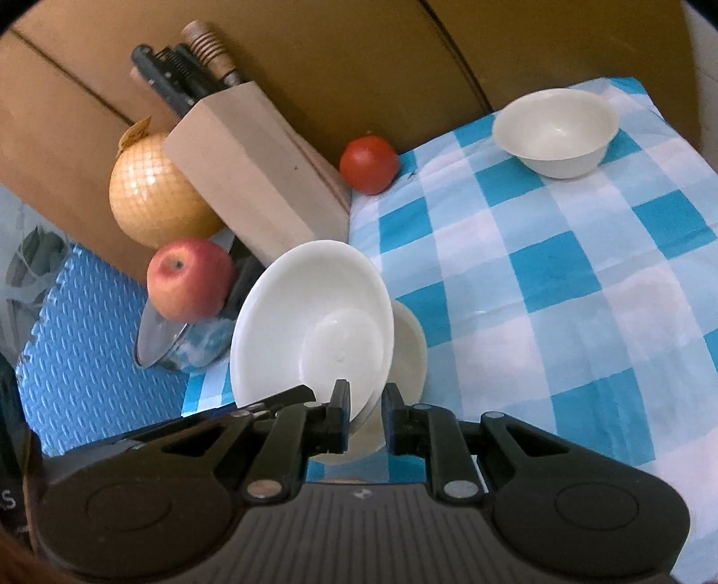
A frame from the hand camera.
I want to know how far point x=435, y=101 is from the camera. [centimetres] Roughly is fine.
~33 cm
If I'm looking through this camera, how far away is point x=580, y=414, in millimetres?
~153 mm
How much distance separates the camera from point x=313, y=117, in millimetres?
~352 mm
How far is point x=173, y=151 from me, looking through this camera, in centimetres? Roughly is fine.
~25 cm
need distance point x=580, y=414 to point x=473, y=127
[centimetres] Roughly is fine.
~33 cm
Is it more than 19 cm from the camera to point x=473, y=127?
yes
